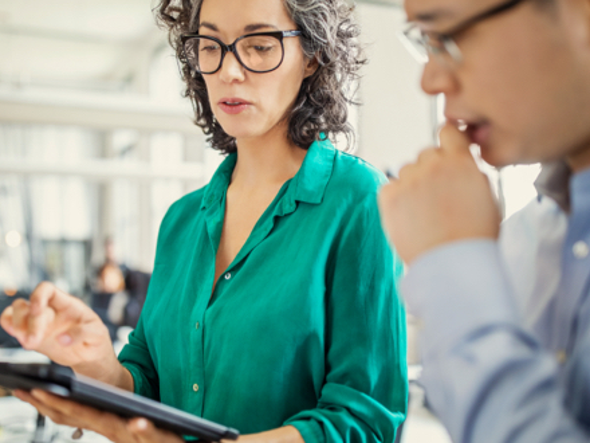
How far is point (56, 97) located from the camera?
9.86 feet

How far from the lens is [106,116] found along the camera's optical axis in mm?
3075

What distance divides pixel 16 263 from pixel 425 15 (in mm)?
11455

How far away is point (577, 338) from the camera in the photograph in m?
0.57

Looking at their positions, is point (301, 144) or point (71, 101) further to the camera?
point (71, 101)

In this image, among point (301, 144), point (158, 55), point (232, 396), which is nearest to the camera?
point (232, 396)

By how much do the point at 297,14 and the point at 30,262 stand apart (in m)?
10.9

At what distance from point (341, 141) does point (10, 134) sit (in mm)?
11287

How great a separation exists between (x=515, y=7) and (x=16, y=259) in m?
11.5

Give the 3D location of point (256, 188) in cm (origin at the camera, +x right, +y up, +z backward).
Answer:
(-7, 6, -113)

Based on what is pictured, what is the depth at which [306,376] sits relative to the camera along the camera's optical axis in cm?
95

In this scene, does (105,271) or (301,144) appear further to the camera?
(105,271)

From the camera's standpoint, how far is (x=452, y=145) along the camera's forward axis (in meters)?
0.60

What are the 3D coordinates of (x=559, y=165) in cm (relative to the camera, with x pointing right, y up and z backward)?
(28, 6, -66)

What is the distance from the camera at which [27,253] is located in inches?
428

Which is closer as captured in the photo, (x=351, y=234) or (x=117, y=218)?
(x=351, y=234)

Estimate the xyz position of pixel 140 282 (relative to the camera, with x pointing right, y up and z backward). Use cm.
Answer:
(-169, -67, -655)

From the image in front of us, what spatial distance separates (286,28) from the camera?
106cm

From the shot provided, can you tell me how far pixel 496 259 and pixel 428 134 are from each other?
19.7ft

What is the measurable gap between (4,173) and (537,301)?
394 cm

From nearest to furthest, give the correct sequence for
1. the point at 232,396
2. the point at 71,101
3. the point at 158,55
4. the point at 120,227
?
the point at 232,396 → the point at 71,101 → the point at 158,55 → the point at 120,227

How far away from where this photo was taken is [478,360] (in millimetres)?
503

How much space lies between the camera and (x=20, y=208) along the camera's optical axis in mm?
10990
